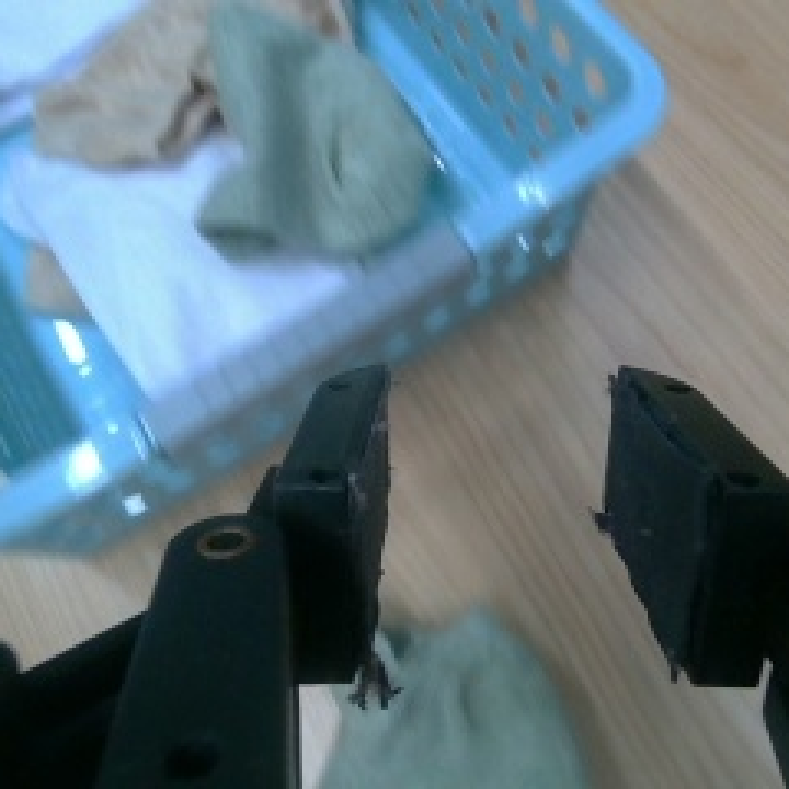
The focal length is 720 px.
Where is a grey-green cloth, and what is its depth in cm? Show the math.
Position in the image: (320, 195)
Opposite edges: (231, 129), (424, 142)
Span in pixels = sqrt((424 - 231)^2 + (142 - 129)^2) = 193 px
Physical span: about 5.9 cm
Depth = focal length * physical span / span in pixels = 720 * 5.9 / 193 = 22.0 cm
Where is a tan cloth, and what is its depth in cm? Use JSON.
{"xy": [123, 116], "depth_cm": 24.5}
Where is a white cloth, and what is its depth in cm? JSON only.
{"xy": [185, 307], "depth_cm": 22.0}
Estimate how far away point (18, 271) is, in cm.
25.4
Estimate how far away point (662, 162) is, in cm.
25.9
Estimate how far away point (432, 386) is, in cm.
23.5
